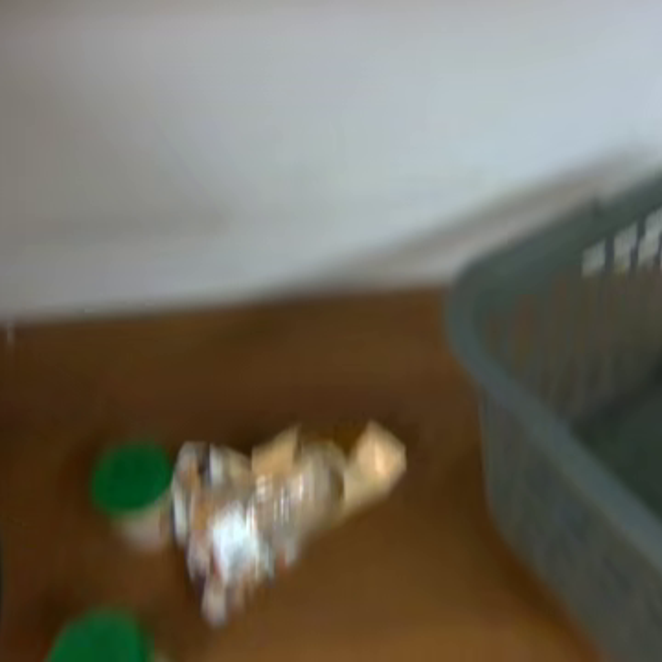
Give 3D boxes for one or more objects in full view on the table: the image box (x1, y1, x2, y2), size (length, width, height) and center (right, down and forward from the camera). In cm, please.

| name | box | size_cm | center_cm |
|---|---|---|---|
| crumpled plastic wrapper | [173, 423, 406, 625] | [21.6, 17.2, 6.0] | [-6.2, 13.5, 58.6] |

